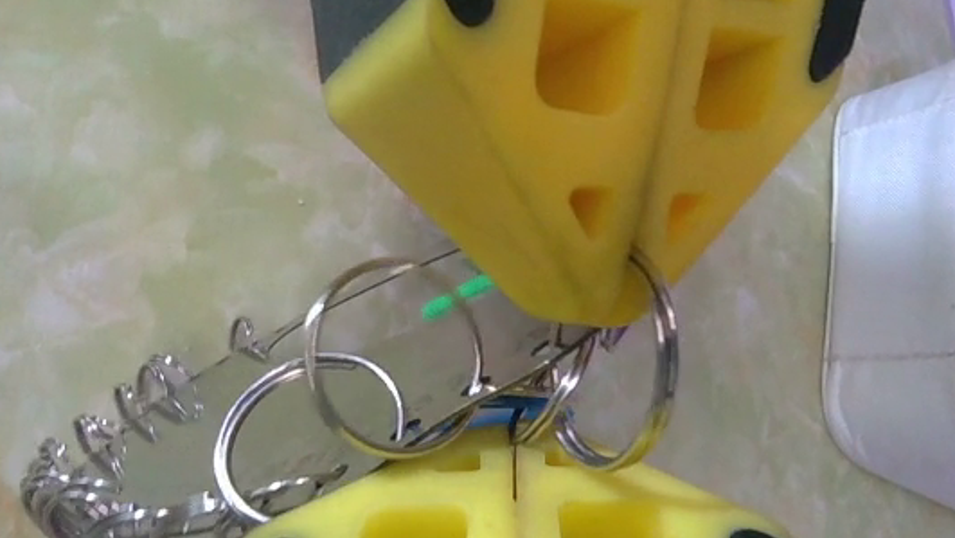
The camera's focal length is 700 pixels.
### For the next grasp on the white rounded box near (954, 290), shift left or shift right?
I'm going with right.

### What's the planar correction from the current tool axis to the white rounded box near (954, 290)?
The gripper should go 9.2in right and 5.1in down.

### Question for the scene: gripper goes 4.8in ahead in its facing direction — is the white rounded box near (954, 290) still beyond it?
Yep.

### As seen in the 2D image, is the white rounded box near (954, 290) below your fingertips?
Nope.

